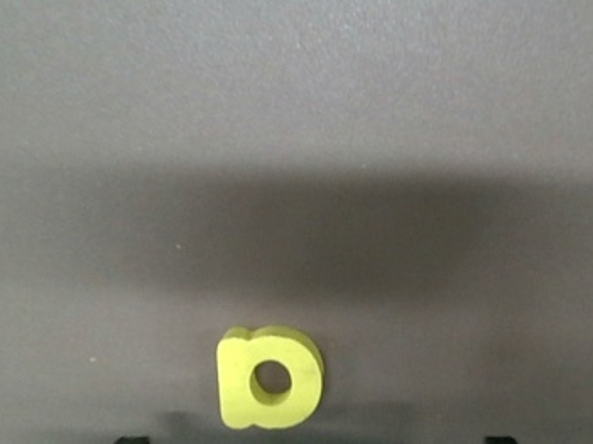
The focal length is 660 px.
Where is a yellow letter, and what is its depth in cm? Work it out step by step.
Pixel: (245, 402)
Edges: (218, 377), (321, 377)
Span in the image = 321 - 218 = 103 px
Real span ≈ 2.5 cm
Distance from the camera = focal length · real span / span in the image = 660 · 2.5 / 103 = 16.0 cm
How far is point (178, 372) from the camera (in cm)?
16.5
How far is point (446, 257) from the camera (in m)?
0.161
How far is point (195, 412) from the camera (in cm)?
16.7
